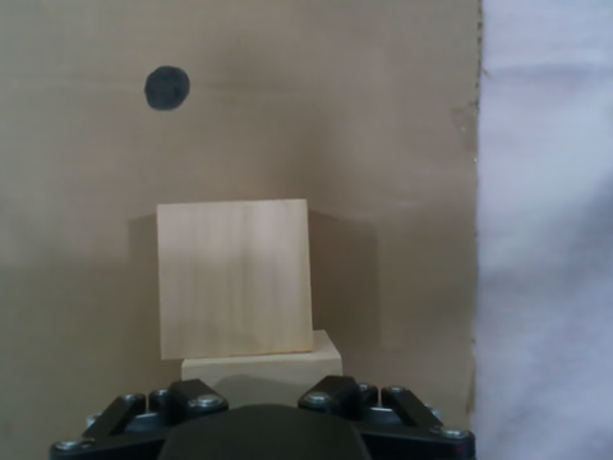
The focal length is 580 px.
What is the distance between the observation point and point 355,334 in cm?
29.0

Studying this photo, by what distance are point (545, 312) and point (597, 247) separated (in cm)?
4.3

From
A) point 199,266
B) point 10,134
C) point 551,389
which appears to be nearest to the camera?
point 199,266

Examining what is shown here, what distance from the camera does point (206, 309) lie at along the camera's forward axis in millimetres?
189

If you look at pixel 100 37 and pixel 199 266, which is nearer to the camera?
pixel 199 266

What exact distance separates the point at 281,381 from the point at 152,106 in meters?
0.161

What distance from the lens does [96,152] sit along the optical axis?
0.278m

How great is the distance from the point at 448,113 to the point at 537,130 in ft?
0.154

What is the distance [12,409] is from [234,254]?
0.162 m

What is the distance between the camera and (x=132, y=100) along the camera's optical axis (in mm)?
279

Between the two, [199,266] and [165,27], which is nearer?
[199,266]

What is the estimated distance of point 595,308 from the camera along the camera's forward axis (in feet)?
1.004

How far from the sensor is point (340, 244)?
0.290 m

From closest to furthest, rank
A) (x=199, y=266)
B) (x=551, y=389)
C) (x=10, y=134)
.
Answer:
1. (x=199, y=266)
2. (x=10, y=134)
3. (x=551, y=389)

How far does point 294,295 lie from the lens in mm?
192

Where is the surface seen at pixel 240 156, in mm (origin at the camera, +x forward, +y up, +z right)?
(285, 37, -33)

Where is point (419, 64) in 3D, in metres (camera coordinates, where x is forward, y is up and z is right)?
(0.296, 0.084, 0.057)

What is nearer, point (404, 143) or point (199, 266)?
point (199, 266)

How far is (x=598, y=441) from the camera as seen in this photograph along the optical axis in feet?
1.004

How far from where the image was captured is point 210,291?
190 mm

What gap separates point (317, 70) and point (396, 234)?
0.091 meters

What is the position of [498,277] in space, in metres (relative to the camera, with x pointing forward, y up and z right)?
(0.300, -0.024, 0.097)

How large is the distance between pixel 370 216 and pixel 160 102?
4.69 inches
